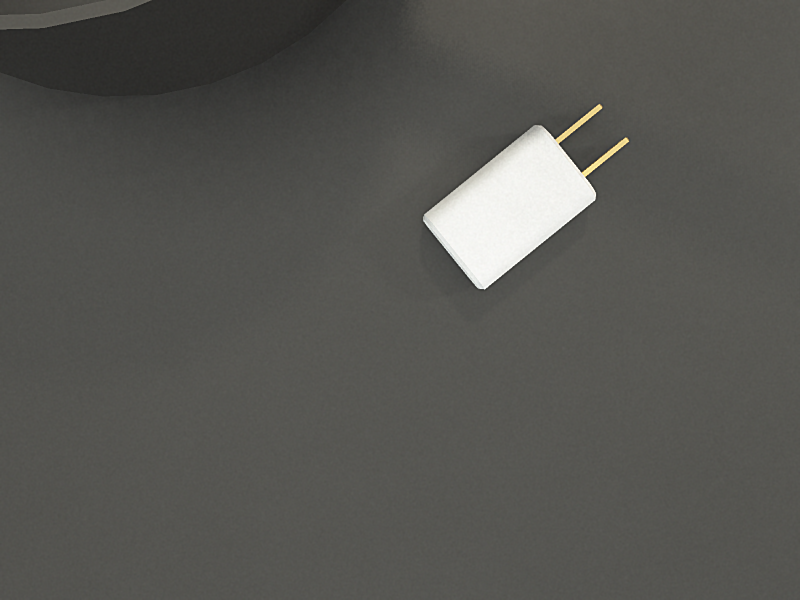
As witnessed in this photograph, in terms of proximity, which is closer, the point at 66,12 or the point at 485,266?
the point at 66,12

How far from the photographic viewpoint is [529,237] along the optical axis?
338 millimetres

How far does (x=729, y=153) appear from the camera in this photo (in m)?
0.356

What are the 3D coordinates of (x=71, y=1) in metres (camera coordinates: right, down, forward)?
(-0.100, -0.091, 0.350)

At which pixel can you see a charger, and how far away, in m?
[513,204], 0.338 m

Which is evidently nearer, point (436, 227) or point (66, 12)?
point (66, 12)

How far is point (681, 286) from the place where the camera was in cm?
35.7

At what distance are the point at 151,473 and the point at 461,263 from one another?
0.384 ft

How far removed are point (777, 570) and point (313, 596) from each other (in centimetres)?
14.5

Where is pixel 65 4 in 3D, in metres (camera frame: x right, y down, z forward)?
(-0.102, -0.090, 0.350)

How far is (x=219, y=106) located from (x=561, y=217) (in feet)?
0.362

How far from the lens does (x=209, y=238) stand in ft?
1.169

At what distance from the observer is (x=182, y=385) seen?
358 mm

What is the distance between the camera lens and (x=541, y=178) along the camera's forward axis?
1.107 ft

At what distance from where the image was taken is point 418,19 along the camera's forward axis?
354 mm

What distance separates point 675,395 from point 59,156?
0.205m

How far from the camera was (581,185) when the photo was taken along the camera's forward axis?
0.337 m
